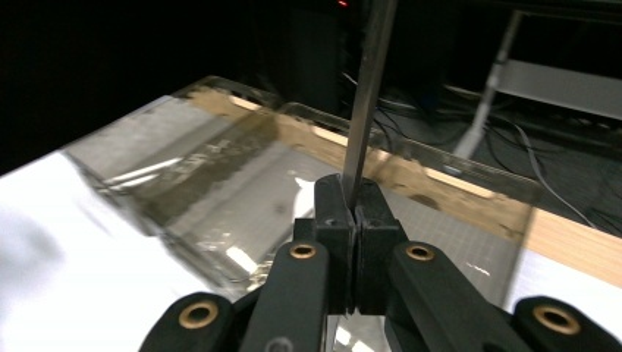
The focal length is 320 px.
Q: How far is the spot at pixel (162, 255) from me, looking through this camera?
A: Around 0.374 meters
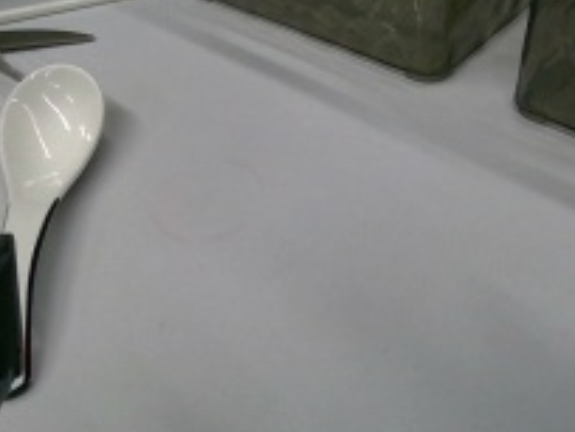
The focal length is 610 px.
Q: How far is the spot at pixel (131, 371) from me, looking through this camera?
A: Around 0.169 meters
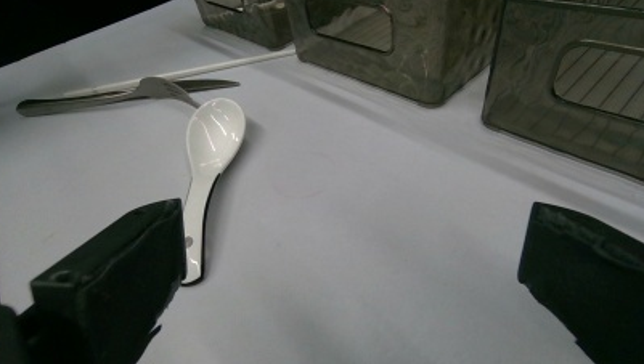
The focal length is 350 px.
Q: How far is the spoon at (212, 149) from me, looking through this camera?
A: Around 0.233 meters
